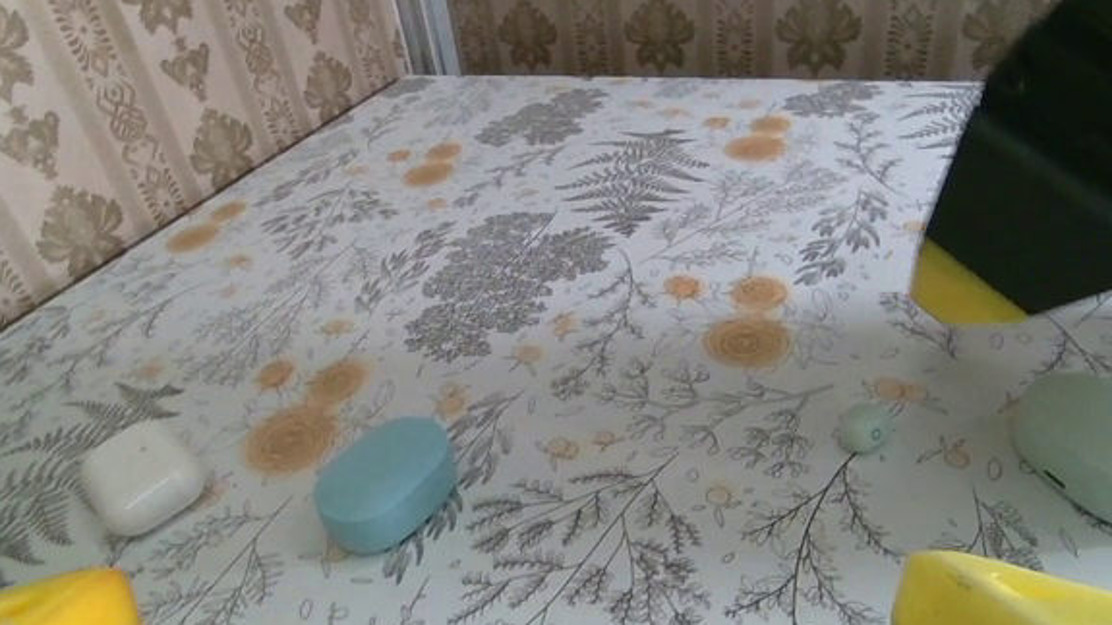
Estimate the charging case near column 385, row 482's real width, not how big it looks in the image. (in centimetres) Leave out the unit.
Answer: 5.8
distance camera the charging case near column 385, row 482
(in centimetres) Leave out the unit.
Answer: 28.6
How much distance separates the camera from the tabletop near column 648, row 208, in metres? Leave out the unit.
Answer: 0.477
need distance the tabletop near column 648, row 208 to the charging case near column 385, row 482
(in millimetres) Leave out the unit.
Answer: 271
